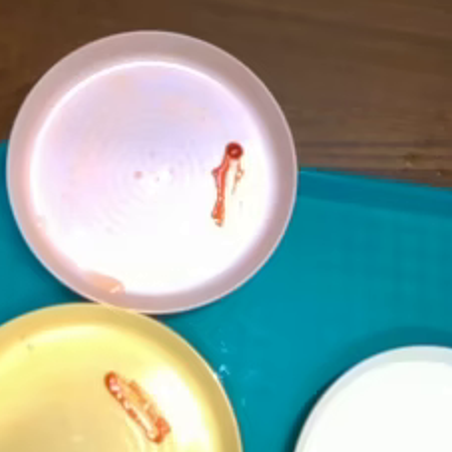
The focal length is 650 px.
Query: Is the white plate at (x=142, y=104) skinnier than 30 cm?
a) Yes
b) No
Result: a) Yes
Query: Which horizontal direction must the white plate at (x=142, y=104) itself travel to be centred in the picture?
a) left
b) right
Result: b) right
